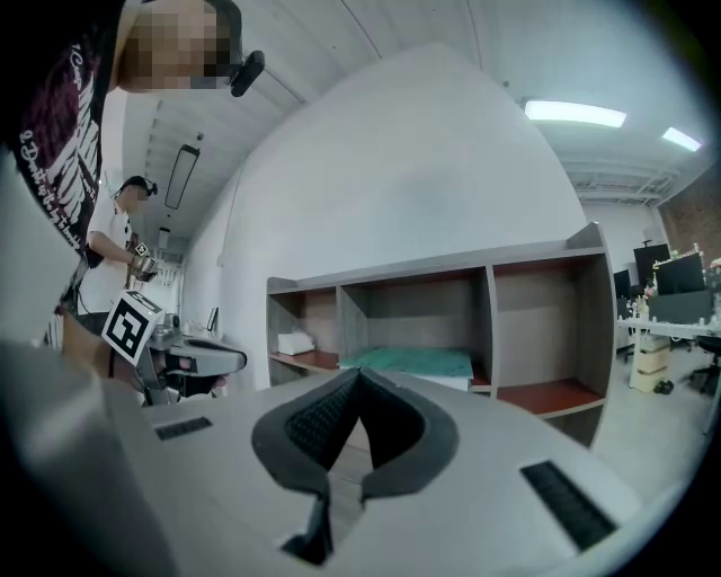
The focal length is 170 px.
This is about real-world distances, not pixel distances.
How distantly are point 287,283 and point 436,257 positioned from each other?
516mm

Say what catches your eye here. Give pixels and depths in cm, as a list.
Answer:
- book (417, 362): 31.6 cm

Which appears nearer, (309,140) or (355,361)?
(355,361)

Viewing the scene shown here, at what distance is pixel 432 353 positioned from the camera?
1.194 feet

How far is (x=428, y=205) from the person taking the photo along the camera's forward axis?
1.421 ft

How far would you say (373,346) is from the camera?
1.556 ft

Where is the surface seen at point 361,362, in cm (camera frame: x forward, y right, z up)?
(34.7, 0.2, -16.3)

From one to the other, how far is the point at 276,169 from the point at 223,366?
1190mm

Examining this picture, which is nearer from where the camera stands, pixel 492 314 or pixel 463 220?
pixel 492 314

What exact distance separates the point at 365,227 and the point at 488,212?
0.356 metres

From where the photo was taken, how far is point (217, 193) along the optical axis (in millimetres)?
1787

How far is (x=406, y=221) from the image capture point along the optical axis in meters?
0.464

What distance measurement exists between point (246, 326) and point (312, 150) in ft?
3.417

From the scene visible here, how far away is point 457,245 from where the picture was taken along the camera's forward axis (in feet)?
1.276

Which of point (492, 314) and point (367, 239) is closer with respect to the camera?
point (492, 314)

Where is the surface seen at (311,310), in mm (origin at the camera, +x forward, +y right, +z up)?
(610, -180, -89)

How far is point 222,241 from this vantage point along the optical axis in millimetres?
1266

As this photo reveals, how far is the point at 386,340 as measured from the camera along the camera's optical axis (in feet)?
1.498
